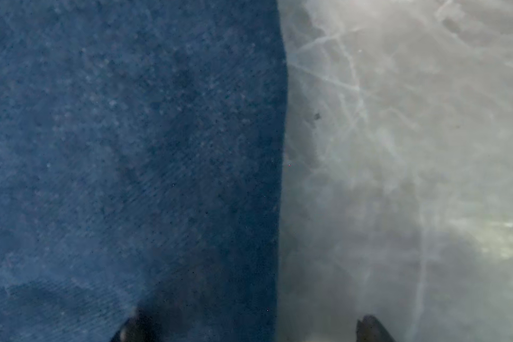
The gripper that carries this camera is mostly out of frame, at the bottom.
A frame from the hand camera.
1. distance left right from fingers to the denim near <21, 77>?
Should be 5.5 centimetres left.
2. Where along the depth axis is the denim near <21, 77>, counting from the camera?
8.7 centimetres or so.
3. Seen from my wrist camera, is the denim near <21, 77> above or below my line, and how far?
5.9 centimetres up in the tool frame.
